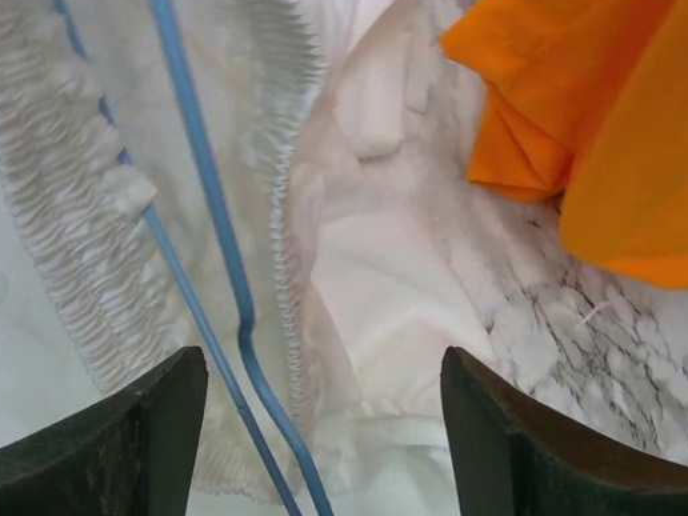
depth from camera for the white shorts near 378,282
In centimetres, please. Tell me briefly. -> About 29.8cm.
Please tell me the depth of the gathered waistband near 64,215 as seen from the camera. In centimetres, please. Tell me briefly. -> 17.0cm, roughly.
When you look at this picture and think about how far things are from the camera, which would you say is nearer, pixel 59,76 or pixel 406,50? Answer in a sentence. -> It looks like pixel 59,76 is nearer.
Depth reading at pixel 648,314? In centimetres, please. Answer in a sentence. -> It's 30.9cm away.
